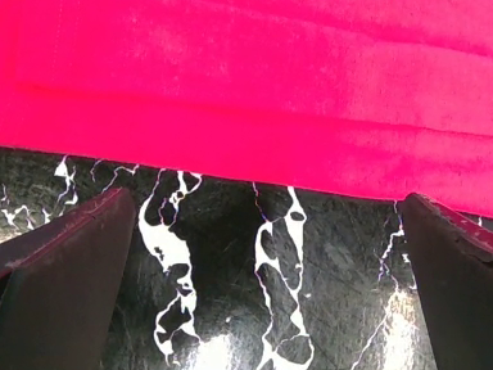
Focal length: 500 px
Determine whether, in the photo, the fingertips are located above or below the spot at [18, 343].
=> Above.
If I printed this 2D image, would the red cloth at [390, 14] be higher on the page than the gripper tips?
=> Yes.
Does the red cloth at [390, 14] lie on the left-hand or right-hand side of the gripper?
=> Right.
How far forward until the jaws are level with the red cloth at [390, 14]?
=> Approx. 0.154 m.
